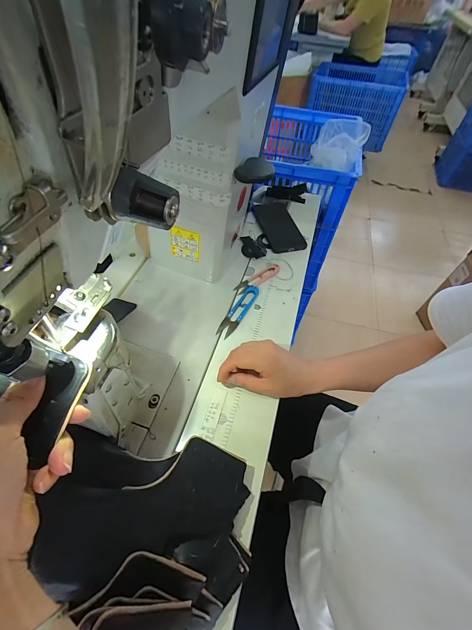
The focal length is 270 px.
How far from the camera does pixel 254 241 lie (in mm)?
579

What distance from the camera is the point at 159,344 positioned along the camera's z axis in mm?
410

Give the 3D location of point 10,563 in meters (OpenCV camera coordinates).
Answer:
(-0.115, 0.127, 0.140)

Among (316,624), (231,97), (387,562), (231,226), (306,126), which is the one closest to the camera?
(387,562)

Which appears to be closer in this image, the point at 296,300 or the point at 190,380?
the point at 190,380

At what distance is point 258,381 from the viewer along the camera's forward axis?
1.182 ft

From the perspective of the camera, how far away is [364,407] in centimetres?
30.4

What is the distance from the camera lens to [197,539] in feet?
0.880

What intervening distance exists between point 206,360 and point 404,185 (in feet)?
8.038

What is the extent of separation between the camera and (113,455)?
0.899ft

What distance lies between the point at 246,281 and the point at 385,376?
0.273 m

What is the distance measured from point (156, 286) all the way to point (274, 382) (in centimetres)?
26.6

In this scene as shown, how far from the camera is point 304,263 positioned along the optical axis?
54.5 cm

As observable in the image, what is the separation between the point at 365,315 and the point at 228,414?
1.274m

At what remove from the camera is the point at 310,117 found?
953mm

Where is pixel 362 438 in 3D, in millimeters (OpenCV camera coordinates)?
(128, 126, 278)

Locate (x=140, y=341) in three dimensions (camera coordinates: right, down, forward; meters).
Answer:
(-0.143, 0.040, 0.410)

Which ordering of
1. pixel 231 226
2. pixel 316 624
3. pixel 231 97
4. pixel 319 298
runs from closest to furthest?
pixel 231 97 < pixel 316 624 < pixel 231 226 < pixel 319 298

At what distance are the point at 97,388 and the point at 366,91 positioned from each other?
239.4 cm

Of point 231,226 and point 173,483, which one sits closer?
point 173,483

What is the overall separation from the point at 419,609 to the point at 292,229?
0.583 meters

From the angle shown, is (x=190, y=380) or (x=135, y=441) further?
(x=190, y=380)

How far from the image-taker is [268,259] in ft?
1.780
